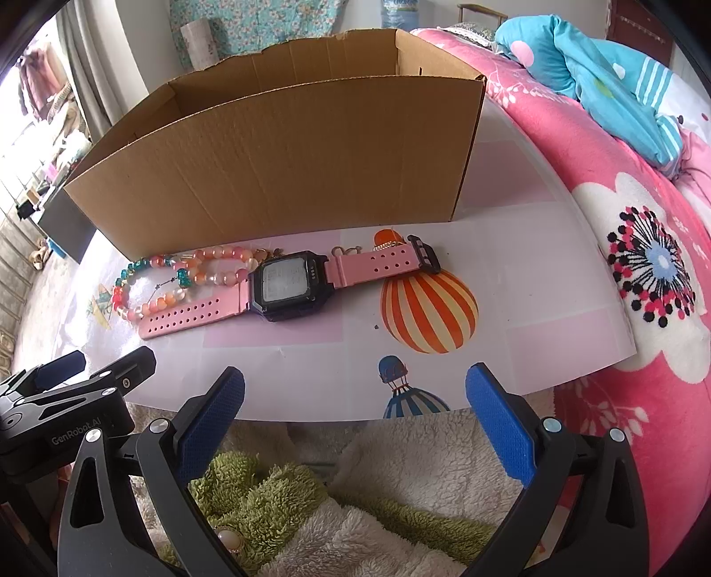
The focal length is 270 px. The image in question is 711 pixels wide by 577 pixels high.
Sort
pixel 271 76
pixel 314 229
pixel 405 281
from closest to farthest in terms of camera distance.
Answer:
pixel 405 281
pixel 314 229
pixel 271 76

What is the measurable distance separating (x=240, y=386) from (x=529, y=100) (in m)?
0.48

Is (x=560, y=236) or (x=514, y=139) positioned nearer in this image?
(x=560, y=236)

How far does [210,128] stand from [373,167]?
0.307 ft

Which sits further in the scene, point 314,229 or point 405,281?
point 314,229

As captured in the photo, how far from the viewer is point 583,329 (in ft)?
0.46

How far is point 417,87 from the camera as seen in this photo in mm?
98

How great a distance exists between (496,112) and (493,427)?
37.1 cm

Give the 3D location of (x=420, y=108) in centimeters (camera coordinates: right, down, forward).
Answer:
(3.3, -9.1, 10.9)

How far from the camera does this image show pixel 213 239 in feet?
0.62

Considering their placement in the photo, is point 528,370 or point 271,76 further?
point 271,76

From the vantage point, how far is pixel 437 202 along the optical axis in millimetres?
171

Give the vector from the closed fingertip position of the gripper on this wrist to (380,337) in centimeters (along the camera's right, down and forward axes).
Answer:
(1.5, -1.1, 2.5)

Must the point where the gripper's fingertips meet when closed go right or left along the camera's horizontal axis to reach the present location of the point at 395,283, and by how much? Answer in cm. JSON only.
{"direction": "right", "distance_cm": 2.6}

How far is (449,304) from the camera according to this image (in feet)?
0.52

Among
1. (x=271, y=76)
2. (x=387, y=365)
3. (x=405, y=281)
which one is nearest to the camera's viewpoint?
(x=387, y=365)

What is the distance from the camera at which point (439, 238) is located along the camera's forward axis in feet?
0.60

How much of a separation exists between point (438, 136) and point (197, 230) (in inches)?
6.89

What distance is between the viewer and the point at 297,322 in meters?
0.16

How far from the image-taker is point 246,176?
142 millimetres

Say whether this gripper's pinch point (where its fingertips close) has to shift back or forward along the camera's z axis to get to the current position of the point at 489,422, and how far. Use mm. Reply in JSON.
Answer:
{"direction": "back", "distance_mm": 47}

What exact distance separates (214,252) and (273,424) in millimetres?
129

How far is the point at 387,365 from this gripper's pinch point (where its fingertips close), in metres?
0.03

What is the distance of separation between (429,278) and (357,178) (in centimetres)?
7.6

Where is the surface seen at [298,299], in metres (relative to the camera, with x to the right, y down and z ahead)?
(-0.029, 0.004, 0.144)

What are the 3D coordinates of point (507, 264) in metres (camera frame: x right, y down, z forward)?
(0.109, -0.020, 0.169)

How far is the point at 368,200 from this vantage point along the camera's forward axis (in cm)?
16.7
